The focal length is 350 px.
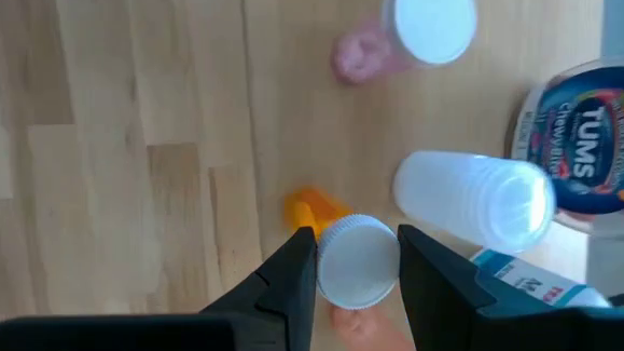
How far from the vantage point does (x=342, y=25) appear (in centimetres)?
14.8

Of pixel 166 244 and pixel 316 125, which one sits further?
pixel 166 244

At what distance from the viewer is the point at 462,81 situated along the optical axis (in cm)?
16.4

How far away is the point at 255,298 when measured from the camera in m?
0.063

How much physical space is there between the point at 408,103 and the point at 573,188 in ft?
0.259

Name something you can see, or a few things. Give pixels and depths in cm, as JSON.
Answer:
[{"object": "blue jar", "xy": [606, 148], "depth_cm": 13.0}, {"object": "small orange bottle", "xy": [345, 255], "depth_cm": 9.5}, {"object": "pink bottle", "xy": [406, 35], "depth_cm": 9.4}]

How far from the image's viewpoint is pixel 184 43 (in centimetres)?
26.7

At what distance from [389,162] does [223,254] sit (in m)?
0.186

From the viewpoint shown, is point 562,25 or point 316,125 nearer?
point 316,125

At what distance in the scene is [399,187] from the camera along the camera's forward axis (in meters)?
0.161

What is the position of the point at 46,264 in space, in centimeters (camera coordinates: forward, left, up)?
(26.0, 19.3, -6.5)

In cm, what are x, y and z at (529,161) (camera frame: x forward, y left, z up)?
(16.5, -10.6, 0.7)

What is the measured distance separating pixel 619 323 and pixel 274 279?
0.177ft

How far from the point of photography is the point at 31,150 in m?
0.249

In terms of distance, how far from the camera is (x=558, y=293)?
134 millimetres

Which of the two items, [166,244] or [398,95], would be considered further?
[166,244]

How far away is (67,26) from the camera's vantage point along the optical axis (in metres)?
0.246

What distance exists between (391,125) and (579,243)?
5.63 inches
